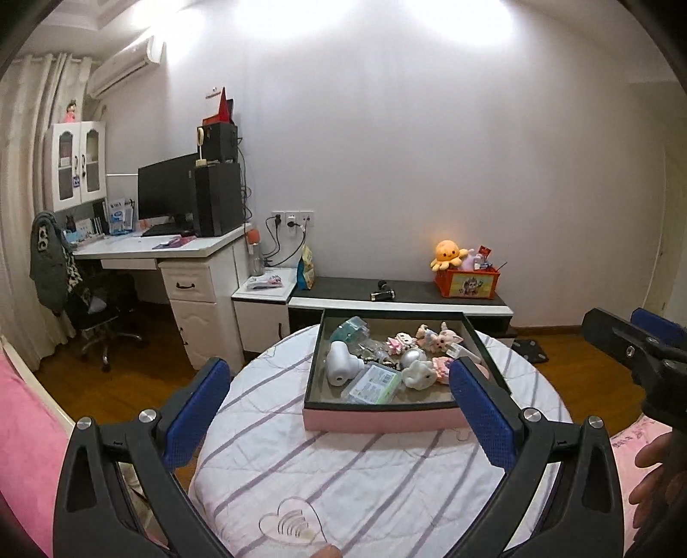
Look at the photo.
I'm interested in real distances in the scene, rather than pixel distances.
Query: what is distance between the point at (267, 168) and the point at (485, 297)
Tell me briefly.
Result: That's roughly 1.44 m.
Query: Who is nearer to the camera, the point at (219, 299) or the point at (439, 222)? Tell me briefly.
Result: the point at (219, 299)
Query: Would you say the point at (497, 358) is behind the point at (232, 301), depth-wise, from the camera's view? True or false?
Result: false
